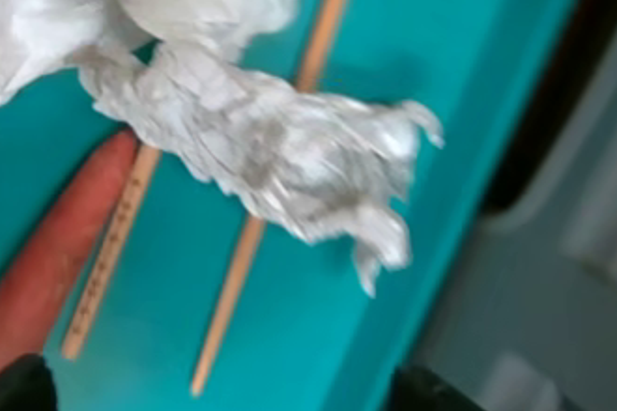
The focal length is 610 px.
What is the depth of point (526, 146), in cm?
22.2
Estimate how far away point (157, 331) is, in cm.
23.2
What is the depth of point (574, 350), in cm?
17.7
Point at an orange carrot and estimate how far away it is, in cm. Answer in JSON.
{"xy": [4, 337], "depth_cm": 20.1}
